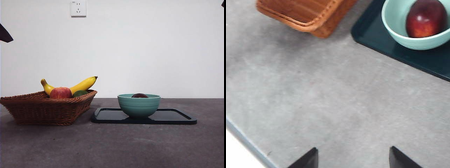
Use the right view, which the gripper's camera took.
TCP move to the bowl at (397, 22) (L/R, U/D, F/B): right 74 mm, up 61 mm, forward 283 mm
